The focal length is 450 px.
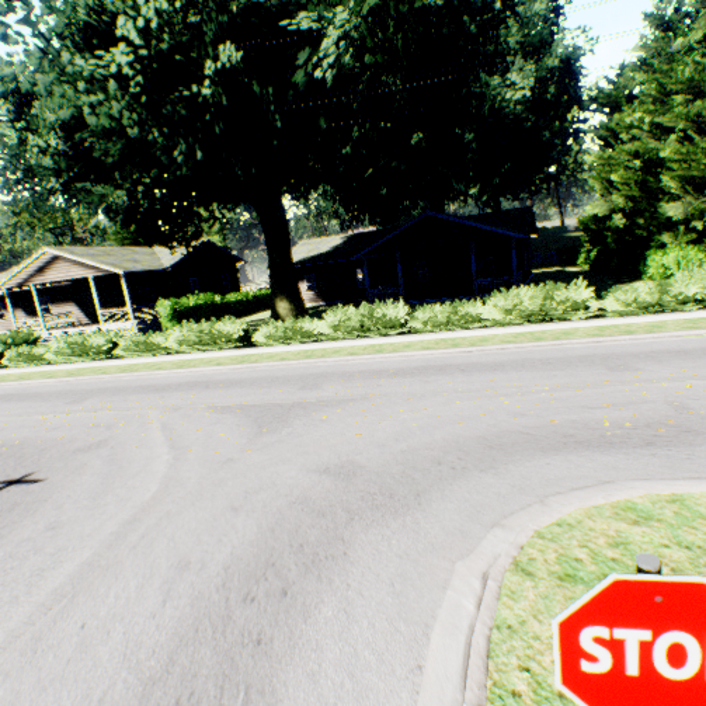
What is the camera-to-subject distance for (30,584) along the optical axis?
559 cm

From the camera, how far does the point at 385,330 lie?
1837cm

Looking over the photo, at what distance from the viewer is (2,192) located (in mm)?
21759

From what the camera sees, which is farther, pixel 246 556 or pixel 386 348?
pixel 386 348

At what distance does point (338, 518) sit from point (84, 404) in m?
11.7

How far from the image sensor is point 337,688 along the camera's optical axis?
11.8ft

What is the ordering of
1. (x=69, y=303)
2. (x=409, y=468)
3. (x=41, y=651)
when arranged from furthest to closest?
(x=69, y=303), (x=409, y=468), (x=41, y=651)

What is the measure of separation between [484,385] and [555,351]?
145 inches

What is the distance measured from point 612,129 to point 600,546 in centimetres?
4218

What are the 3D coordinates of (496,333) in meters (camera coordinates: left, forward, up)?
(-5.29, 16.24, 0.70)

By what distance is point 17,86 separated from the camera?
778 inches

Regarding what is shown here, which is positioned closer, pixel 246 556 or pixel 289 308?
pixel 246 556

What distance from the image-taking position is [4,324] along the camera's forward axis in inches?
1619

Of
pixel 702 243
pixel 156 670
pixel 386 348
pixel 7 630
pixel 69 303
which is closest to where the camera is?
pixel 156 670

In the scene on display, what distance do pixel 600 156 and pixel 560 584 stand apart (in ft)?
136

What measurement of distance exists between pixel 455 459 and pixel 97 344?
20471 millimetres

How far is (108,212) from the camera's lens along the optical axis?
20.4 meters

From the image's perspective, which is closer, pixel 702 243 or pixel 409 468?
pixel 409 468

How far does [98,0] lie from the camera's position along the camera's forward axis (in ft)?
45.5

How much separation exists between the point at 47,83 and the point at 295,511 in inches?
709

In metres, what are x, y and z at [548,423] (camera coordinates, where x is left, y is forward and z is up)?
(-3.55, 7.96, -1.28)

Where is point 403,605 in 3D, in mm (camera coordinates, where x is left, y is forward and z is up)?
(-495, 4301, -2435)

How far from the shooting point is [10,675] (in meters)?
4.27
